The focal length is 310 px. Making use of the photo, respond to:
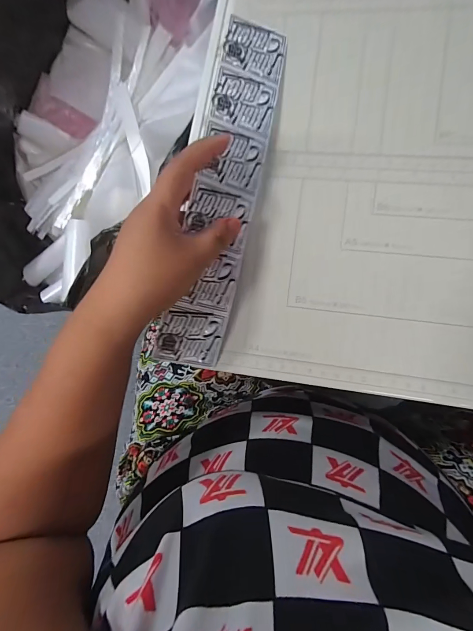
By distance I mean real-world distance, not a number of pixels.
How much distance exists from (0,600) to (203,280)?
9.19 inches

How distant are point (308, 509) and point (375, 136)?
260mm

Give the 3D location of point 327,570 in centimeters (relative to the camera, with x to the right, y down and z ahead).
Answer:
(4.6, 12.7, 15.3)

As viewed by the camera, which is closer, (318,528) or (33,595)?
(318,528)

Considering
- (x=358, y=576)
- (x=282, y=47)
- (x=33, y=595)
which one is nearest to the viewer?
(x=358, y=576)

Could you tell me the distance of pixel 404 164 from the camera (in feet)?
0.73

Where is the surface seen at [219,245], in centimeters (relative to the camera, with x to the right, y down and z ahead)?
(-1.2, -4.8, 20.9)

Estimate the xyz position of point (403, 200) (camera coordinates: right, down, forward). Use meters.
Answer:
(0.122, -0.084, 0.224)

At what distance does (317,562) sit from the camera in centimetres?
15.5

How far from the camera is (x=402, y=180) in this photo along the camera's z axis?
0.22 m

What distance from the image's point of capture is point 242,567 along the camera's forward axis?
0.15 metres

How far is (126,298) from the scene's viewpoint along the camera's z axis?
182mm

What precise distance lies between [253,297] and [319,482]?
156 mm

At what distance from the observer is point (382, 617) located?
140 millimetres

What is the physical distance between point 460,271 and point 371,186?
88mm

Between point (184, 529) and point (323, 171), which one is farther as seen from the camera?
point (323, 171)

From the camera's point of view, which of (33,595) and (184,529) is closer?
(184,529)

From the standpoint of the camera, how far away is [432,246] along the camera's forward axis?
8.68 inches

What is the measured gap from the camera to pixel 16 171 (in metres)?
0.40

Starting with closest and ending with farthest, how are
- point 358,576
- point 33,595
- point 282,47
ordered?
point 358,576 < point 33,595 < point 282,47

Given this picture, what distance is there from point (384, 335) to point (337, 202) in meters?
0.11

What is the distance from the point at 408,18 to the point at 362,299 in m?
0.21

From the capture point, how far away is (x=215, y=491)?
0.19m
